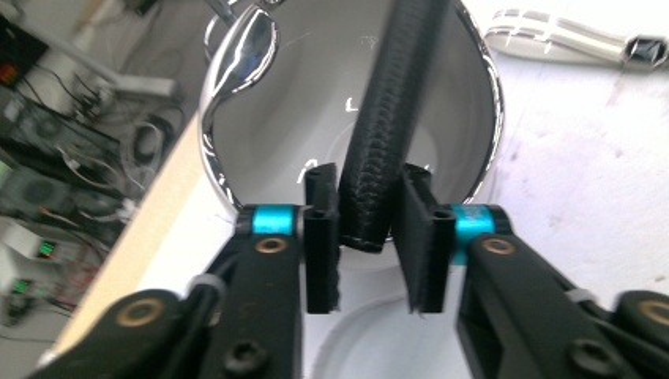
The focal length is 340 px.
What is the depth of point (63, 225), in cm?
117.6
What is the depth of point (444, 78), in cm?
16.4
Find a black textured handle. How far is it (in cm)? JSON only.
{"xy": [390, 119], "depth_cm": 10.6}
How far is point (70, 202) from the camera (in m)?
1.163
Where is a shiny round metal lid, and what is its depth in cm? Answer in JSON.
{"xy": [292, 101], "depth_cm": 19.2}
